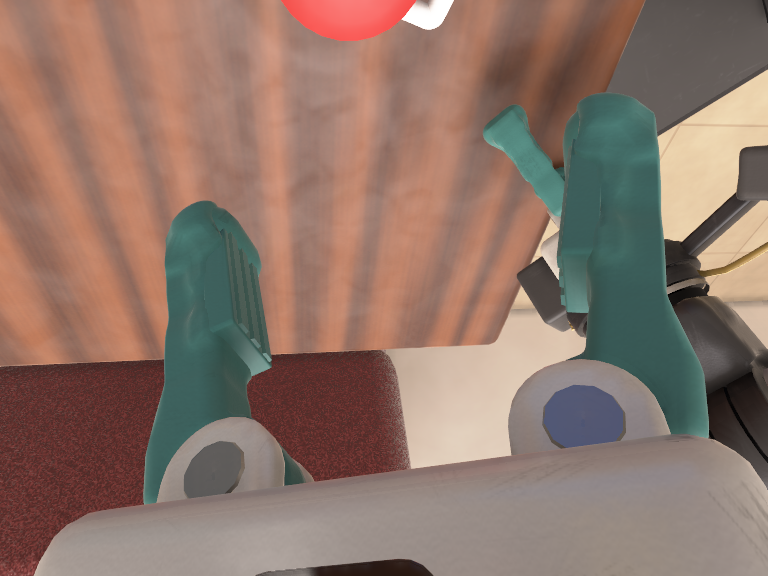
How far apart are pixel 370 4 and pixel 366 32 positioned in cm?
1.1

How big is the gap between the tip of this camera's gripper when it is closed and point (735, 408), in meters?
0.190

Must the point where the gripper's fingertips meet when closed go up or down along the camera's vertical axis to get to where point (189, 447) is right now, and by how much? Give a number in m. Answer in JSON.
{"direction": "down", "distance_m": 0.046}

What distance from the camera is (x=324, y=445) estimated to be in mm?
1097

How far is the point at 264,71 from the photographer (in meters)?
0.295

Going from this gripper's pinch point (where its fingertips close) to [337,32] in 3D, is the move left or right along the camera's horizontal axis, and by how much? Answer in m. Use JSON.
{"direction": "left", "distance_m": 0.019}

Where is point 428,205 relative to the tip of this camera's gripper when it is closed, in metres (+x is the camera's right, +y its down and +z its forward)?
(0.030, -0.037, 0.263)

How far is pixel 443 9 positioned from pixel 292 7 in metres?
0.053

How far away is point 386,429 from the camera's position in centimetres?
114.0

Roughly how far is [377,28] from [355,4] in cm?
1.3

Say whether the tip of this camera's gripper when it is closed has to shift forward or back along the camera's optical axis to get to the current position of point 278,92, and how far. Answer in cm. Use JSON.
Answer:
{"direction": "forward", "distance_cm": 18.4}

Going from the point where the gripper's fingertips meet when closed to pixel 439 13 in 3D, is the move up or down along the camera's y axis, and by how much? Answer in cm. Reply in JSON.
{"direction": "up", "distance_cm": 7.5}

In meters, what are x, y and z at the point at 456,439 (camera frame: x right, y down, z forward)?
(0.197, 0.412, 1.444)

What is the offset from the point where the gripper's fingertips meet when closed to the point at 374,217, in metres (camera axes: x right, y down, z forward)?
(-0.010, -0.029, 0.266)

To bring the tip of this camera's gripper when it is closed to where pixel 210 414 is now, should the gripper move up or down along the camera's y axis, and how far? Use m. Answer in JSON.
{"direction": "down", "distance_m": 0.043}

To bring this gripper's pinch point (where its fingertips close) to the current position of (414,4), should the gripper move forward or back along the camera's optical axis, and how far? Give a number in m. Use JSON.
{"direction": "forward", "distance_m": 0.065}

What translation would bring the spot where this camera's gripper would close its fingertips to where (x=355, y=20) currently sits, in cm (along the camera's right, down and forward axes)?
(-1.2, -6.8, 5.9)

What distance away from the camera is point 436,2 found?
0.186m

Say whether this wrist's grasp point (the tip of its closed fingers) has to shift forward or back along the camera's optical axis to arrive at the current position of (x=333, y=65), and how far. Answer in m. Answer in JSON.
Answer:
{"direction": "forward", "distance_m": 0.175}

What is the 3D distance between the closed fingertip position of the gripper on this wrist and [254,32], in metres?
0.205
